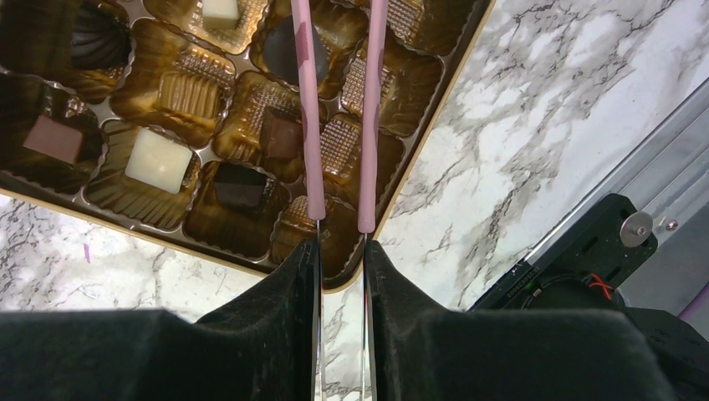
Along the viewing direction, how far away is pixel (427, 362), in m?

0.033 m

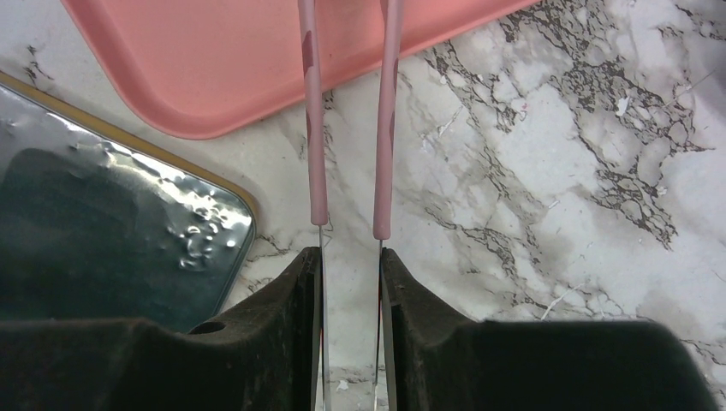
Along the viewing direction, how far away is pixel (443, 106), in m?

0.179 m

